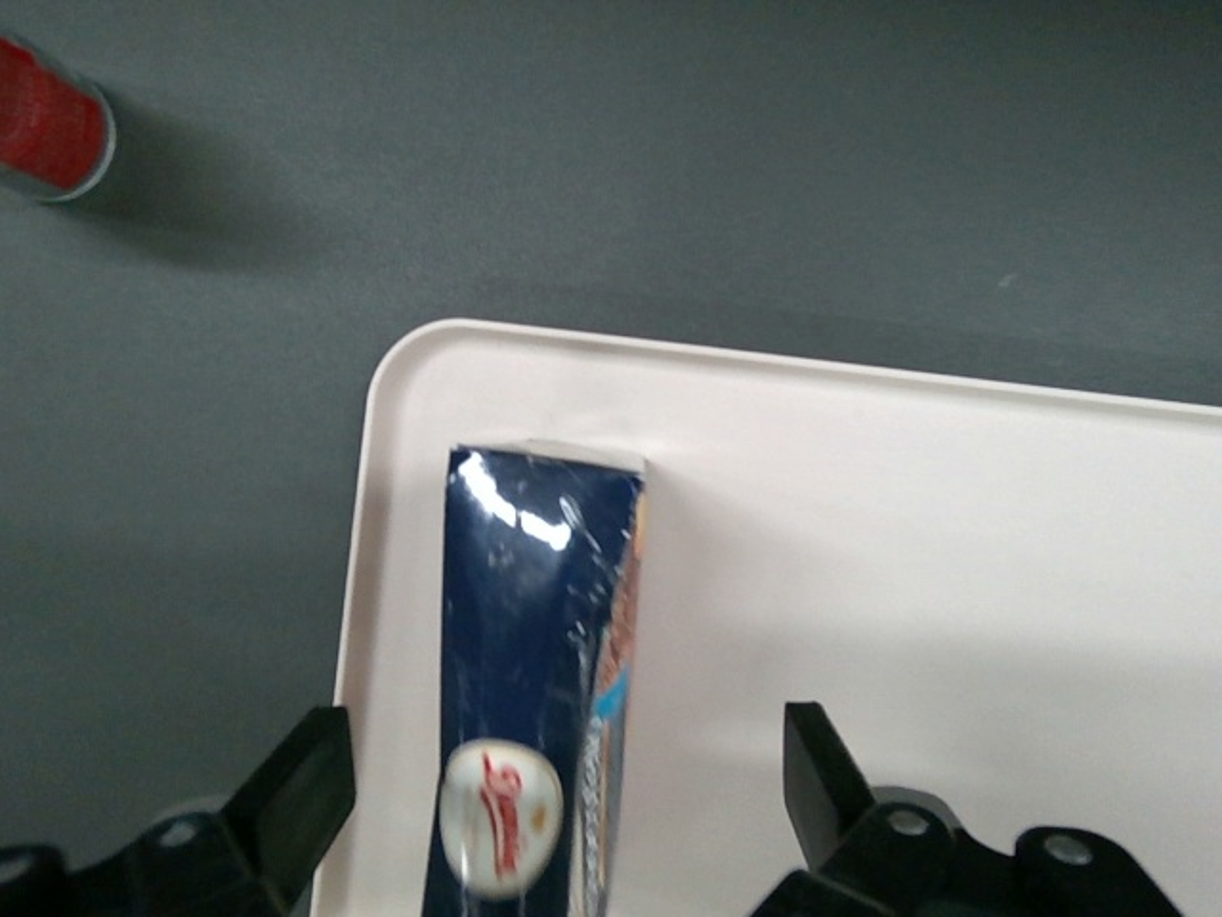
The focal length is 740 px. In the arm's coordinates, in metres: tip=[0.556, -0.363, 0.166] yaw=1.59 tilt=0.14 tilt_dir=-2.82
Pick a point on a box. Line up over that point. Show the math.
Box: pixel (539, 688)
Where the gripper would land: (574, 663)
Gap right in the picture ≈ -0.010 m
Gap up in the picture ≈ -0.007 m
Picture right, in the arm's axes = (cos(yaw), sin(yaw)) = (cos(1.59), sin(1.59)) = (-0.019, 1.000)
Picture up, in the arm's axes = (-sin(yaw), cos(yaw)) = (-1.000, -0.019)
Move = gap right * picture right + gap up * picture up = -0.010 * (-0.019, 1.000) + (-0.007) * (-1.000, -0.019) = (0.007, -0.010) m
New position = tip + move = (0.556, -0.363) + (0.007, -0.010) = (0.563, -0.373) m
Distance to move = sqrt(0.007^2 + (-0.010)^2) = 0.012 m
Lined up already (within 0.02 m)? 0.012 < 0.02, so yes
